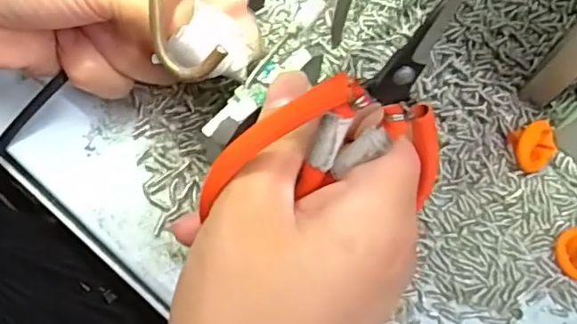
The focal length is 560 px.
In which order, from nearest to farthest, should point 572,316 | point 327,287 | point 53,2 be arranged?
point 327,287
point 53,2
point 572,316

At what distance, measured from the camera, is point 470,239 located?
217 mm

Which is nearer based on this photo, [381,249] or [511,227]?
[381,249]

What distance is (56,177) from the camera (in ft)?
0.715

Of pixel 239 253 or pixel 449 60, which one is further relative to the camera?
pixel 449 60

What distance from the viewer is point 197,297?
145 mm

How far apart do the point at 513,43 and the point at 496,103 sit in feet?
0.102

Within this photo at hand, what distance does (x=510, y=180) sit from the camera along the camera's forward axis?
0.738ft

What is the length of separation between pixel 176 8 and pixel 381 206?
8.4 centimetres

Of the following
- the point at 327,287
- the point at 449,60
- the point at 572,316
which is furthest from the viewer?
the point at 449,60

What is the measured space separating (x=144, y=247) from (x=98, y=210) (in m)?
0.023

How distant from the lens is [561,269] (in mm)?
214

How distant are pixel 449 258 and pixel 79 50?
6.08 inches

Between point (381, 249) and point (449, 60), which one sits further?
point (449, 60)

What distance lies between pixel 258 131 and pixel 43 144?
0.113m

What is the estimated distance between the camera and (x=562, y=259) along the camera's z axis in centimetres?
21.5

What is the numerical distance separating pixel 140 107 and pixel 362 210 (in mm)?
118

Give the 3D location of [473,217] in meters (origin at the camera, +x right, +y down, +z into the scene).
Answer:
(0.072, 0.022, 0.220)

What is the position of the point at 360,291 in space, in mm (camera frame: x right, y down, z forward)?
(19, 34, 148)

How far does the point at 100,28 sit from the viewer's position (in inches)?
7.51

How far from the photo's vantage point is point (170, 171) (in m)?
0.219

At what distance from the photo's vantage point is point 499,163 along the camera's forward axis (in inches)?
8.92

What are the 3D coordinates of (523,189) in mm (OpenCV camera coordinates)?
(93, 11, 224)
